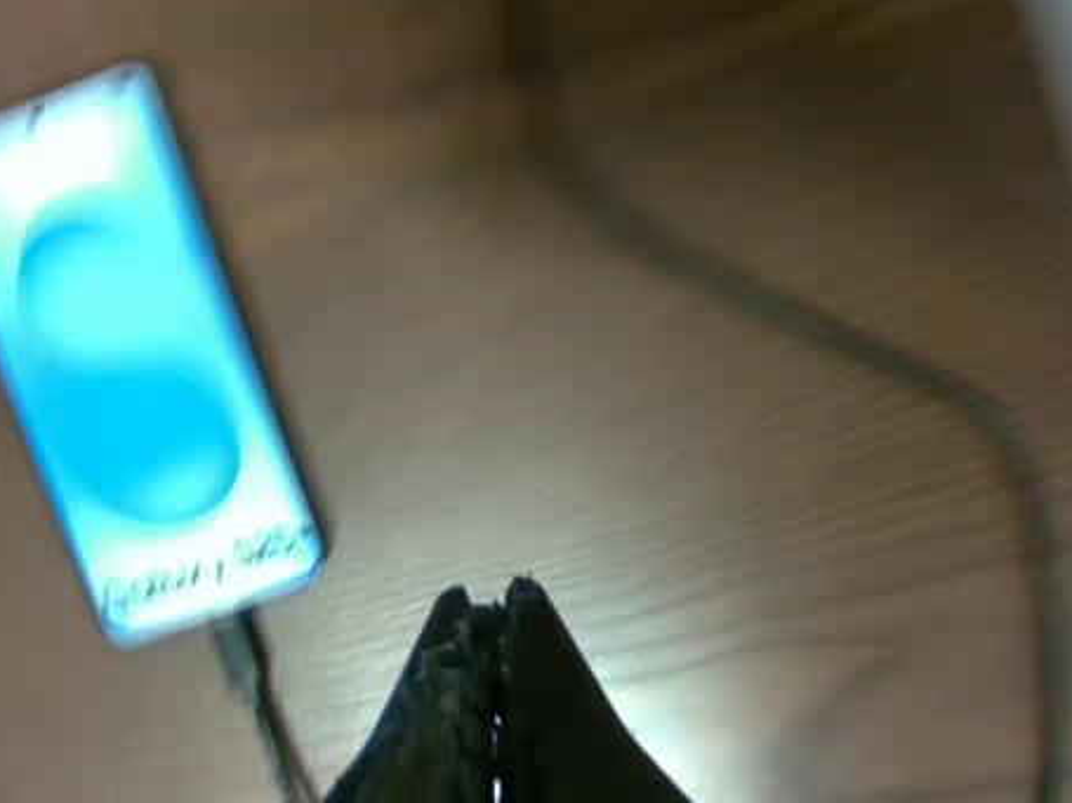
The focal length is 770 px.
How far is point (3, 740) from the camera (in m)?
0.245
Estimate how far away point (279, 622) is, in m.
0.237
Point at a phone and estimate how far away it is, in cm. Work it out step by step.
Pixel: (67, 206)
Edges: (28, 102), (221, 616)
Size in the image = √((221 - 28)² + (616 - 102)²) = 549 px
Actual size ≈ 16.5 cm
Distance = focal length × actual size / size in the image = 770 × 16.5 / 549 = 23.1 cm
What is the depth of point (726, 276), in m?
0.222
